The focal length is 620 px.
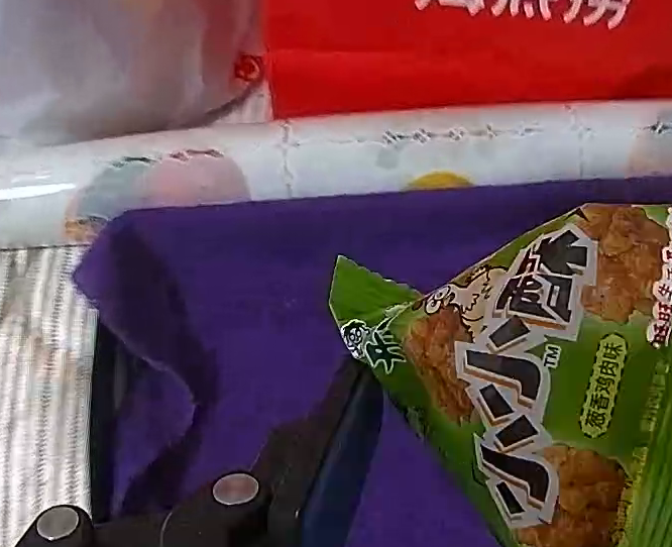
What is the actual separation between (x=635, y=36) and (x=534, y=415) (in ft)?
0.775

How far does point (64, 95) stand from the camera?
0.236 metres

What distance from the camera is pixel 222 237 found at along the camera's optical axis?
24.4 cm

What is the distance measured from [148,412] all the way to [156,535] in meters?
0.138

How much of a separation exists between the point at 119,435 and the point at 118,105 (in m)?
0.137

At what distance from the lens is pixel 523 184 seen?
24.6 centimetres

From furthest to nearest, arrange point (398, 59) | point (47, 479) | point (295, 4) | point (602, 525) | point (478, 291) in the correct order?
point (398, 59) → point (295, 4) → point (47, 479) → point (478, 291) → point (602, 525)

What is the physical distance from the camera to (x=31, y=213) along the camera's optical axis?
0.243 m

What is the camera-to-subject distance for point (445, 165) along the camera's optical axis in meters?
0.244

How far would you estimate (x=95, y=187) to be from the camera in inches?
9.39

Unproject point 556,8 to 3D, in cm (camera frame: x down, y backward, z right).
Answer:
(-11.6, -24.0, 9.2)

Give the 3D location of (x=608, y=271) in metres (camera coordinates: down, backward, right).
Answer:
(0.000, -0.083, 0.039)

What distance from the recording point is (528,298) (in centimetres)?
8.8

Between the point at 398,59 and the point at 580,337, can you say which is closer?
the point at 580,337

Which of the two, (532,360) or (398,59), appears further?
(398,59)

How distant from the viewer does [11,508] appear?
21.4 centimetres

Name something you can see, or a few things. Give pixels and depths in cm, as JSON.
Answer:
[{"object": "purple cloth", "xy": [254, 294], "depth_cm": 25.2}, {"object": "green triangular snack packet", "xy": [557, 395], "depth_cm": 8.1}]

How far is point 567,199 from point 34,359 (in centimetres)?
24.1
